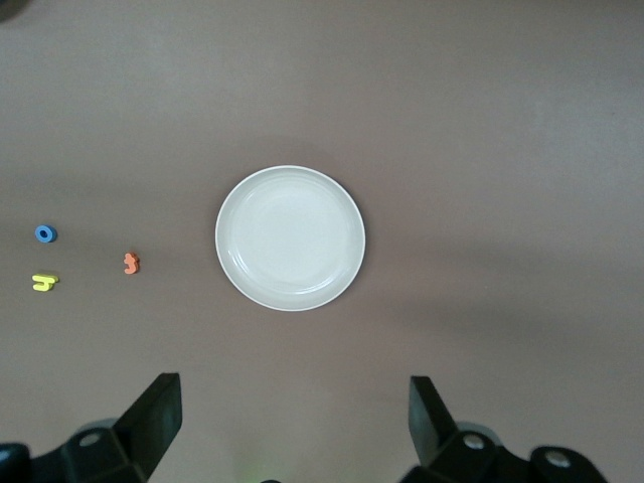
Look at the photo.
depth to the spot at pixel [320, 287]: 545 millimetres
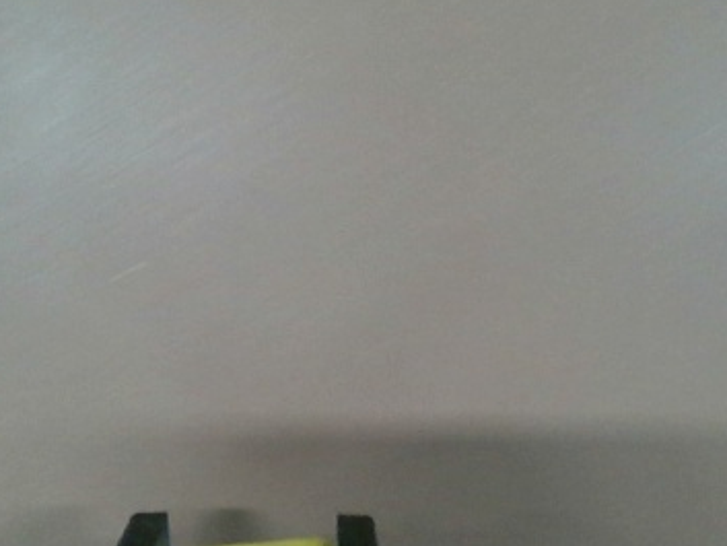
depth to the spot at pixel [91, 132]: 186 millimetres
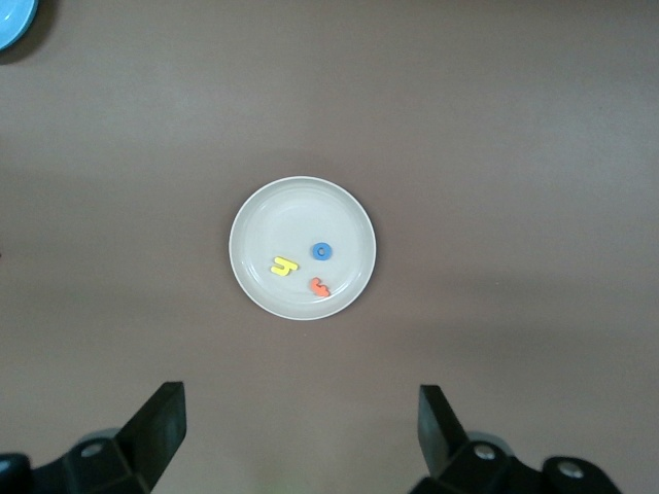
depth to the spot at pixel [13, 334]: 606 millimetres
